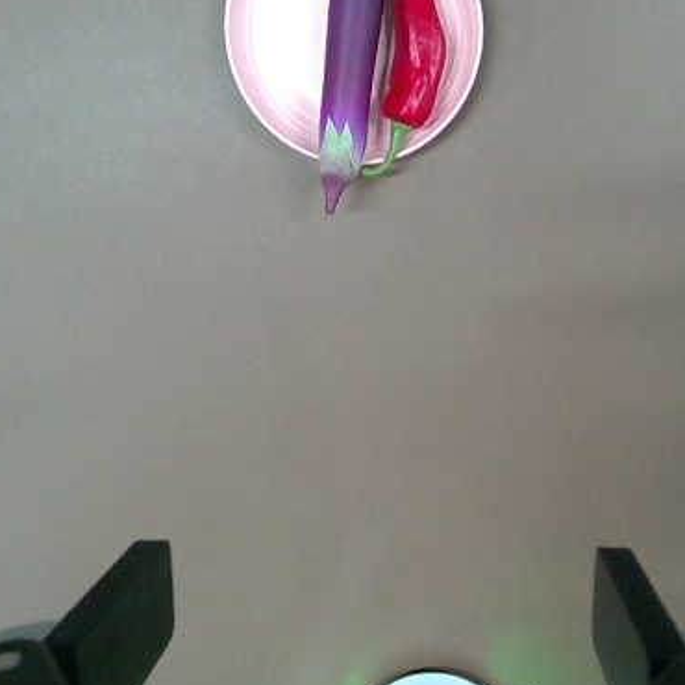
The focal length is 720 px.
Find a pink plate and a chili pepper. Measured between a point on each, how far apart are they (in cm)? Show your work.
Pink plate: pixel (278, 0), depth ~ 55.7 cm
Chili pepper: pixel (417, 62), depth ~ 53.1 cm
Offset in the image plane ~ 12.3 cm
Depth offset = 55.7 - 53.1 = 2.6 cm
Total distance = sqrt(offset in the image plane**2 + depth offset**2) = sqrt(12.3**2 + 2.6**2) = 12.6 cm
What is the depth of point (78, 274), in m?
0.622
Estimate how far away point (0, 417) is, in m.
0.656
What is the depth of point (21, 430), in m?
0.659
